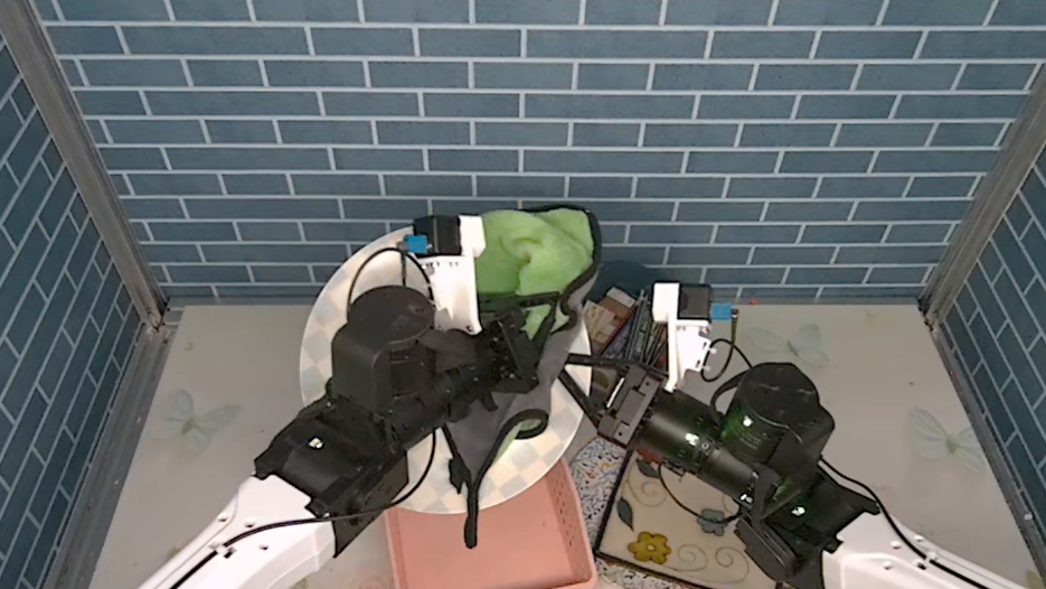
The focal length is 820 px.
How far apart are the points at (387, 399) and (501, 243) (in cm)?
21.5
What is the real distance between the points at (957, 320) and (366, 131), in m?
0.898
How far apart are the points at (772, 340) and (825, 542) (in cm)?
65.5
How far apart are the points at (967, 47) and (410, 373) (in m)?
0.827
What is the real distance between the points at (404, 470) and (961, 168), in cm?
91.8
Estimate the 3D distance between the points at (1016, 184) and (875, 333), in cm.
26.5
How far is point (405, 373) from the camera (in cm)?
54.3
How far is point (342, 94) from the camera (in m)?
1.009
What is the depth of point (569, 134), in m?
1.053
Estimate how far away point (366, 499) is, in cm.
53.8
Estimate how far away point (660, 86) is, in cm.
99.6
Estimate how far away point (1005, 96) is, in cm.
102.1
